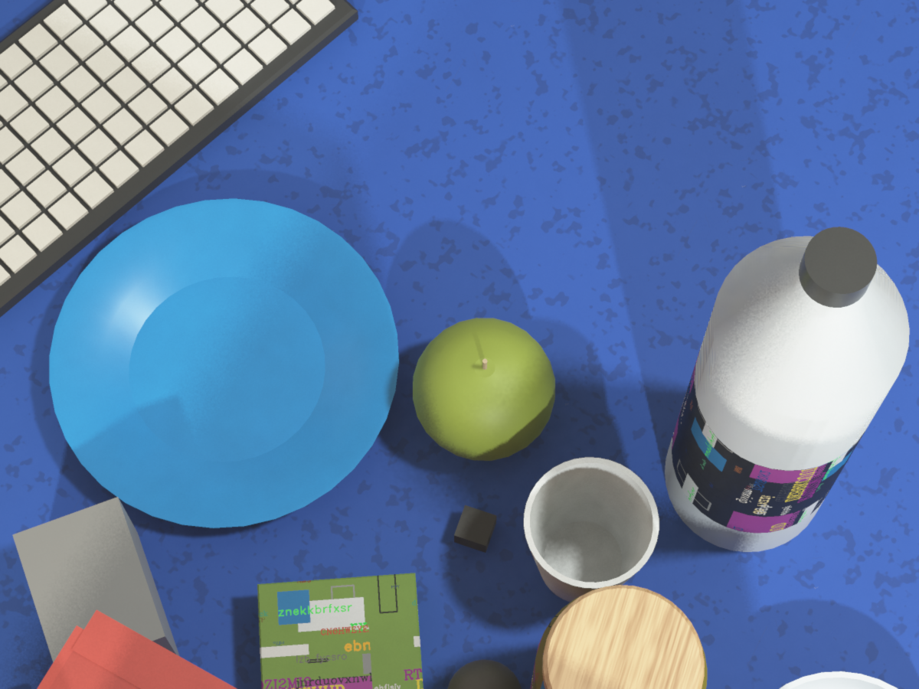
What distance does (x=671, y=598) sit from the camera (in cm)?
114.2

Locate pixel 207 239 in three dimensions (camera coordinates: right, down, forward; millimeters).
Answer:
(-143, -60, 1200)

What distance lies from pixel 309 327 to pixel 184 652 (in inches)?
7.66

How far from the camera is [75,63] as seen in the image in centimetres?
123.3

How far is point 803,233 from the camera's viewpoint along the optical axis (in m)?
1.215

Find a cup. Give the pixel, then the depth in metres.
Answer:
(590, 526), 1.152 metres

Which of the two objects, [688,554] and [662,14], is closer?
[688,554]

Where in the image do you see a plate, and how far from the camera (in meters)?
[224, 363], 1.184 meters

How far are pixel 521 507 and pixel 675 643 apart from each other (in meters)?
0.182

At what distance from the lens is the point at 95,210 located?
3.953 feet

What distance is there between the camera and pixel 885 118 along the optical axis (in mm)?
1241

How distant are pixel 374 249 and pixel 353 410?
0.102 metres

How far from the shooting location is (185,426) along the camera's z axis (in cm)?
117.1

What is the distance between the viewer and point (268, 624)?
1110 millimetres

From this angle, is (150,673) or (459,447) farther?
(459,447)

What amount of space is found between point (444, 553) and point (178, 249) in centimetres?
23.0

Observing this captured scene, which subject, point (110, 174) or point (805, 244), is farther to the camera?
point (110, 174)

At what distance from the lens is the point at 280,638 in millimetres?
1107

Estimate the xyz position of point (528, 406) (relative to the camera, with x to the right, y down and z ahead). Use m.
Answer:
(0.036, 0.033, 1.116)
